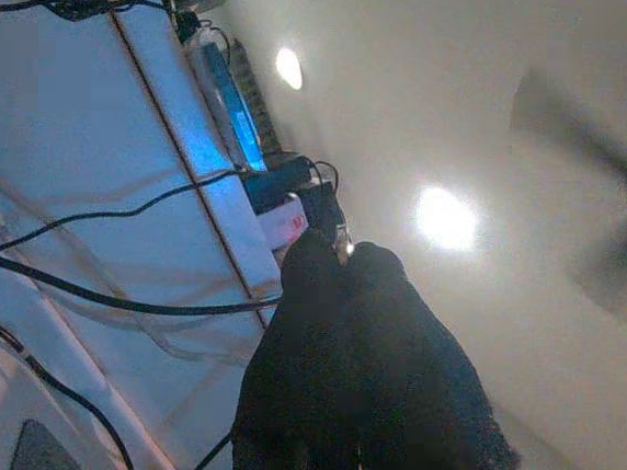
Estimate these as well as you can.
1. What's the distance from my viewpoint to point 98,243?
It's 0.393 m away.
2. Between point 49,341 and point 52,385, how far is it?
It's about 0.039 m.
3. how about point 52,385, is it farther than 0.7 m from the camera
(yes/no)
no
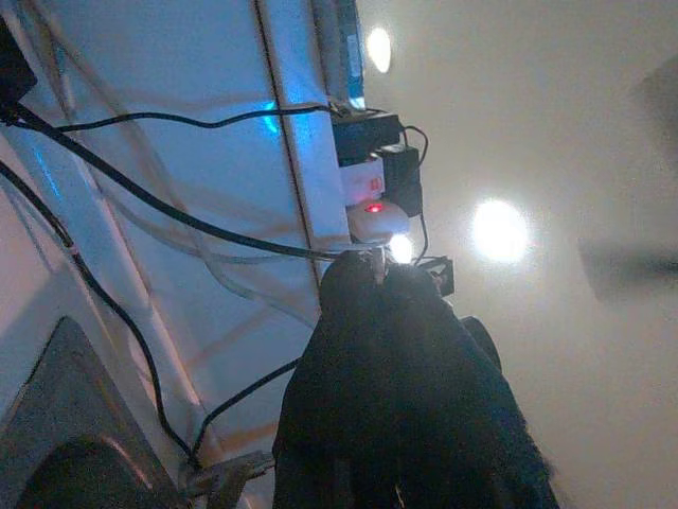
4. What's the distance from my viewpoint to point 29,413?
It's 0.252 m away.
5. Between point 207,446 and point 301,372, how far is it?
It's about 0.511 m.
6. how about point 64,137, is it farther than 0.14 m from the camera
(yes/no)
yes
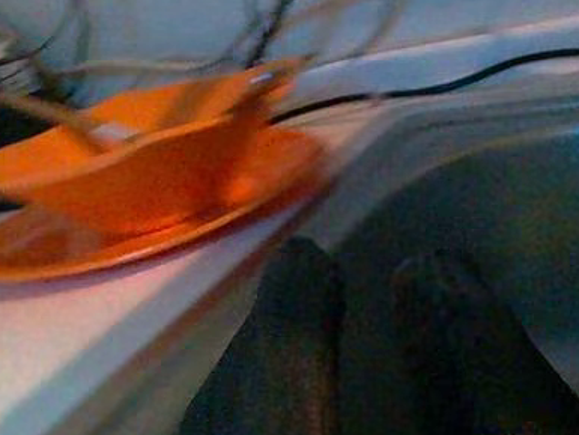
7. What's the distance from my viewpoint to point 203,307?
It's 0.252 m away.
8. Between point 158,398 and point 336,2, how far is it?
It's about 0.362 m.
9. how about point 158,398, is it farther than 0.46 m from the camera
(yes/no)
no
